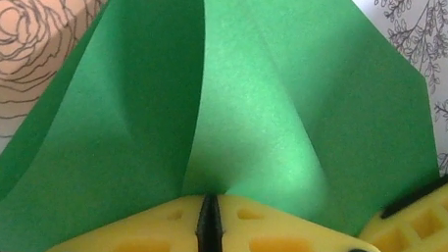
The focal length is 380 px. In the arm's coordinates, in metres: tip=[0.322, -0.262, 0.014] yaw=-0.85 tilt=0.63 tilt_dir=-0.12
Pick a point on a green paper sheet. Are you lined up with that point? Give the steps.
Green paper sheet: at (229, 73)
Where the gripper would land, going straight down: (207, 210)
Offset right in the image ≈ -0.002 m
Offset up in the image ≈ 0.035 m
Image right, in the arm's axes = (cos(yaw), sin(yaw)) = (cos(-0.85), sin(-0.85)) = (0.660, -0.751)
Image up, in the arm's axes = (-sin(yaw), cos(yaw)) = (0.751, 0.660)
Move = offset right × image right + offset up × image up = -0.002 × (0.660, -0.751) + 0.035 × (0.751, 0.660) = (0.025, 0.025) m
Goal = tip + move = (0.322, -0.262) + (0.025, 0.025) = (0.347, -0.237) m
Length of the move = √(0.025² + 0.025²) = 0.035 m
Lined up (within 0.02 m)? 0.035 ≥ 0.02, so no
